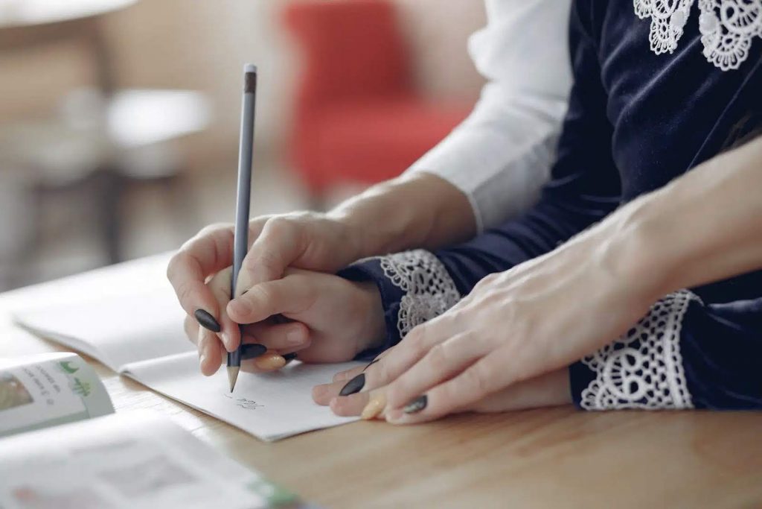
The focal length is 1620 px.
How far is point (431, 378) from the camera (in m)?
0.78
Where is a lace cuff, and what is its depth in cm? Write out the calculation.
Pixel: (638, 364)
Endpoints: (585, 409), (698, 299)
Apparent size = √((698 − 585)² + (409 − 299)²) = 158 px
Physical size ≈ 7.5 cm
Distance from the camera = focal length × physical size ÷ apparent size = 1620 × 7.5 ÷ 158 = 76.9 cm
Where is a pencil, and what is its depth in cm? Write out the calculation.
Pixel: (244, 200)
Endpoints: (232, 390), (248, 63)
Apparent size = √((248 − 232)² + (390 − 63)²) = 327 px
Physical size ≈ 17.3 cm
Distance from the camera = focal length × physical size ÷ apparent size = 1620 × 17.3 ÷ 327 = 85.7 cm
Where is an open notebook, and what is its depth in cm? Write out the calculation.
Pixel: (163, 349)
Endpoints: (29, 288), (355, 419)
Apparent size = √((355 − 29)² + (419 − 288)²) = 351 px
Physical size ≈ 20.3 cm
Distance from the camera = focal length × physical size ÷ apparent size = 1620 × 20.3 ÷ 351 = 93.7 cm
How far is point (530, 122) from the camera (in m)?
1.09
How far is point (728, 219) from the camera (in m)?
0.73
